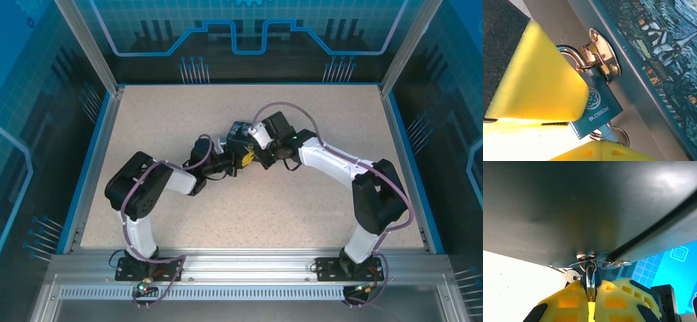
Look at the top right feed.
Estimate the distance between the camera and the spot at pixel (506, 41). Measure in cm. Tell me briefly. 7.0 centimetres.
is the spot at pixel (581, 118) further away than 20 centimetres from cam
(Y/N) N
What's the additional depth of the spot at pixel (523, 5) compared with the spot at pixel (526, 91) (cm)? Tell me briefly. 13.8 centimetres behind.
